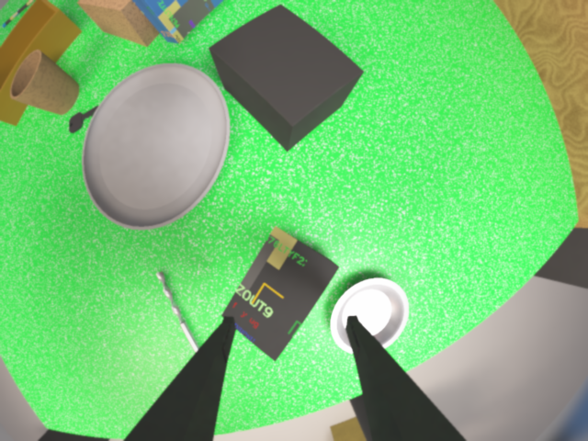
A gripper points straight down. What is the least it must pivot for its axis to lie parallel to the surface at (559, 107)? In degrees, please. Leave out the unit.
1
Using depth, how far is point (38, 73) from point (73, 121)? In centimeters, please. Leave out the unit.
6.6
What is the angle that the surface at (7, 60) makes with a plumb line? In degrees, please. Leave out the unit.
0
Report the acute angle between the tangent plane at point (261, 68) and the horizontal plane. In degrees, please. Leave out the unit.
0
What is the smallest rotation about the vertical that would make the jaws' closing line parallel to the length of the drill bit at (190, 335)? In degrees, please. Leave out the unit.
69
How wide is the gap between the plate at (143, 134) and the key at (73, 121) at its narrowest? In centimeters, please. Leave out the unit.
0.8
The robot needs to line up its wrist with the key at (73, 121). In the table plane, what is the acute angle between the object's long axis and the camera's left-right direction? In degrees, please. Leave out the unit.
16
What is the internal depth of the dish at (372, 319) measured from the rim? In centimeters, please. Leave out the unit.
1.0
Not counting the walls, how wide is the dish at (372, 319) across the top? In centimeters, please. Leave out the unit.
5.8
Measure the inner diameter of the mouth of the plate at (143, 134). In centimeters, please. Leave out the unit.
13.3
